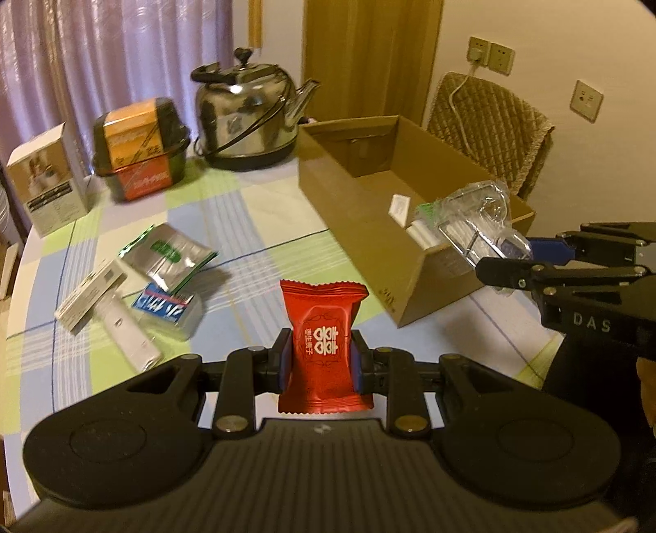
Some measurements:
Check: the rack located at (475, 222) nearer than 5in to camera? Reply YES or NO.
NO.
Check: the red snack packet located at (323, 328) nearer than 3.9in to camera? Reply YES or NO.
NO.
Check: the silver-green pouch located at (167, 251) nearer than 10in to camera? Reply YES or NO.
NO.
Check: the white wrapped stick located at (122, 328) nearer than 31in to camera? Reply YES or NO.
YES.
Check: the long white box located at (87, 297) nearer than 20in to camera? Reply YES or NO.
YES.
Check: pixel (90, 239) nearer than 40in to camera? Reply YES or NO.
YES.
